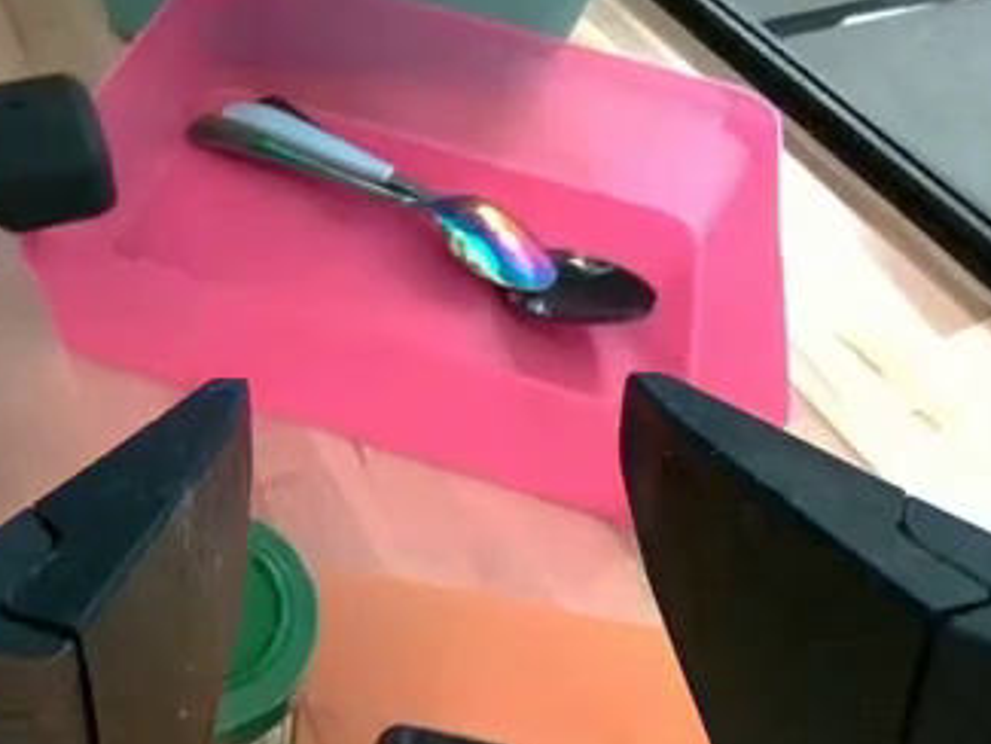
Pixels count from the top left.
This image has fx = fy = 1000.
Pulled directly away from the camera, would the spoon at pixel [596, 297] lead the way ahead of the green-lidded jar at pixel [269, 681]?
yes

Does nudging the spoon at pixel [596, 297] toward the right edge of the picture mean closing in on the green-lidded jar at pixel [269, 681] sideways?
no

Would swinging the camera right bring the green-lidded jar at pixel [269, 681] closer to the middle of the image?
no

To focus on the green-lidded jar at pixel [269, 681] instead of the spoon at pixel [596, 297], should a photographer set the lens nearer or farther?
nearer

